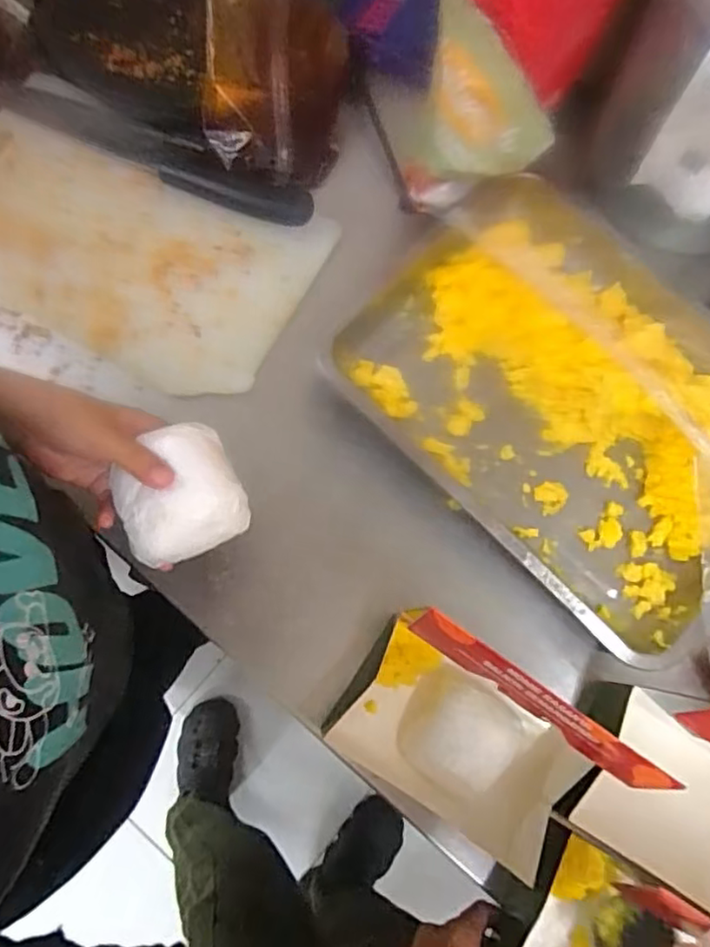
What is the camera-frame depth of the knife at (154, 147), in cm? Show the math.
Edges: (0, 90), (312, 217)
Physical span parallel to the image plane ~ 32.6 cm
Span in the image = sqrt((312 - 0)**2 + (217 - 90)**2) = 337 px
Focal length ~ 630 px
Distance from the camera = focal length * physical span / span in the image = 630 * 32.6 / 337 = 60.9 cm
